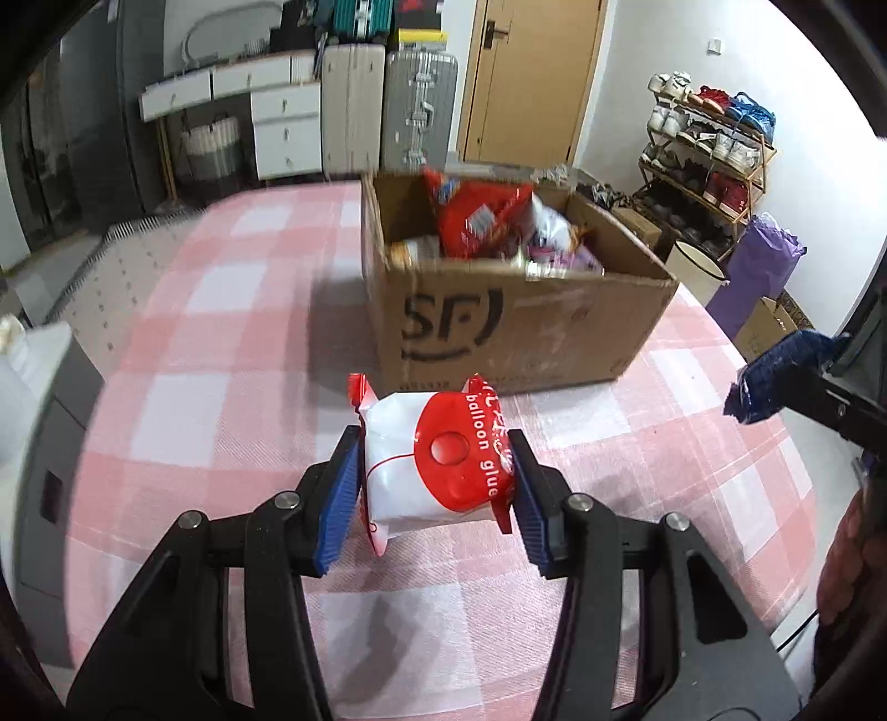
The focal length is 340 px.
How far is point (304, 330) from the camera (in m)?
0.338
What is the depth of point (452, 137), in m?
2.388
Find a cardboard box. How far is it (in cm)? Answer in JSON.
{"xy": [448, 321], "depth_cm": 20.8}
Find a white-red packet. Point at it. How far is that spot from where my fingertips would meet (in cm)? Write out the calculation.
Where the fingertips would meet: pixel (433, 440), depth ≈ 13.1 cm
White-red packet: pixel (438, 454), depth ≈ 10.6 cm
Ahead = object depth - fingertip depth = 10.6 - 13.1 = -2.5 cm
Right of the fingertips ≈ 0.2 cm
Down from the fingertips ≈ -0.2 cm
Straight-line distance = sqrt(ahead^2 + right^2 + down^2) = sqrt((-2.5)^2 + 0.2^2 + (-0.2)^2) = 2.5 cm
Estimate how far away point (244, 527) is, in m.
0.066
